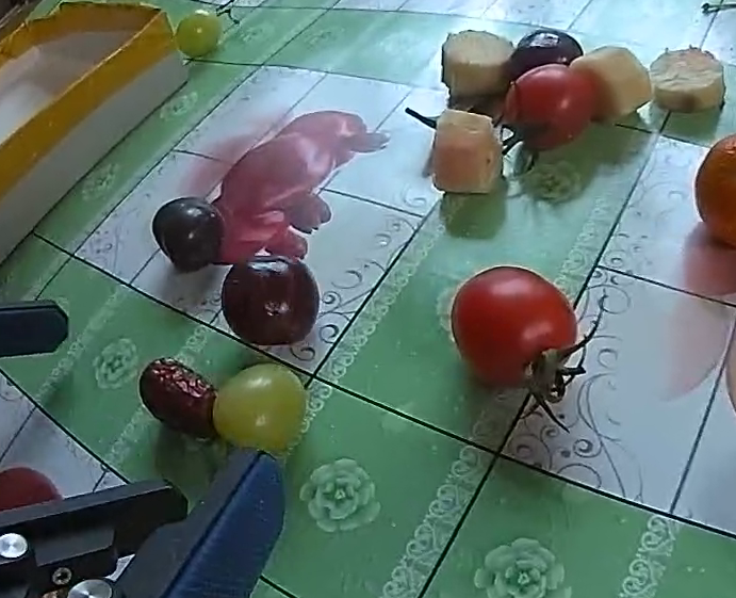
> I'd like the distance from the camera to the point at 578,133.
21.7 cm
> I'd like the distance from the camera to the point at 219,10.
39.4 cm
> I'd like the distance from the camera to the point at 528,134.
21.9 cm
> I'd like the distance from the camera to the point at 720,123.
21.6 cm
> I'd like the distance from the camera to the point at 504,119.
22.6 cm
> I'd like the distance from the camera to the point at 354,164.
25.2 cm
